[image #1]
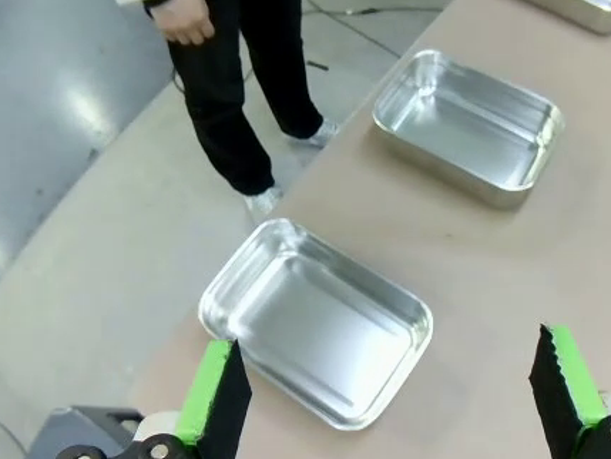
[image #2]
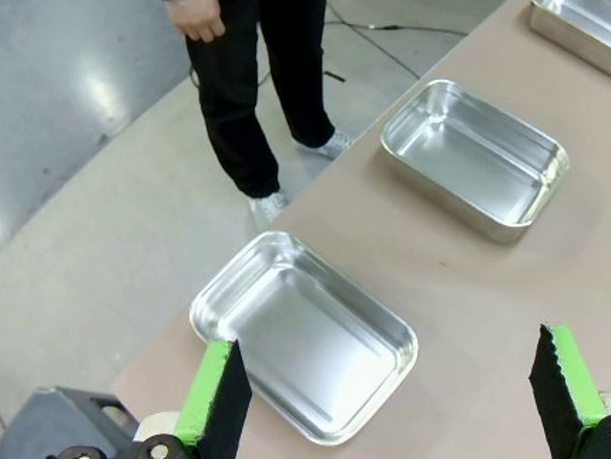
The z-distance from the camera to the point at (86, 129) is one thousand eight hundred eighty-six millimetres.
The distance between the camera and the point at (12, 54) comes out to two thousand one hundred eighty-one millimetres.
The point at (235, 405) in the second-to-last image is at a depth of one hundred twenty-seven millimetres.
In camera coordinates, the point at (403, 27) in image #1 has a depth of one thousand eight hundred seventy-four millimetres.
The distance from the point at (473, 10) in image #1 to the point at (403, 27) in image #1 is one thousand three hundred twenty-five millimetres.
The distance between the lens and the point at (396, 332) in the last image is four hundred forty-six millimetres.
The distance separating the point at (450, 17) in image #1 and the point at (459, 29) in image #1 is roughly twenty-five millimetres.
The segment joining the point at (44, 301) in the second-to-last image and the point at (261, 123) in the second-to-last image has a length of nine hundred sixty-nine millimetres.
